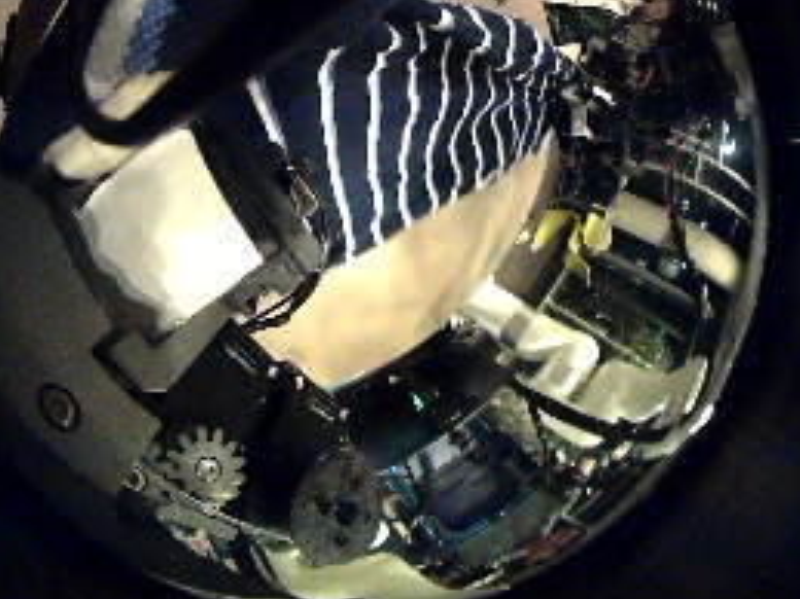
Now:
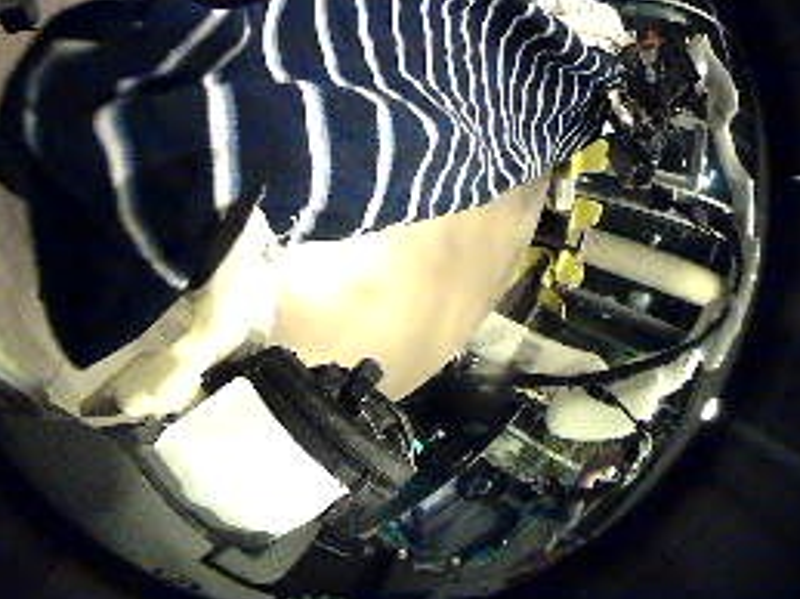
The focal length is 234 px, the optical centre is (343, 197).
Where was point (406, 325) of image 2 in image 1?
[381, 300]
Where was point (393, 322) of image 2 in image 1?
[368, 298]
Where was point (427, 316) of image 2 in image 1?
[401, 293]
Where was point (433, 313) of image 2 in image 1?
[408, 290]
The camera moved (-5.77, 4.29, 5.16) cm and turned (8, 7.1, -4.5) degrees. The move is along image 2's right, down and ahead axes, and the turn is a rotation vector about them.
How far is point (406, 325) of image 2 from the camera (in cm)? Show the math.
Match in image 1: (381, 300)
Lens distortion: too large to triangulate
Estimated depth ≈ 20.1 cm
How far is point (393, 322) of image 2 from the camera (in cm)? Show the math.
Match in image 1: (368, 298)
Lens distortion: too large to triangulate
Estimated depth ≈ 19.1 cm
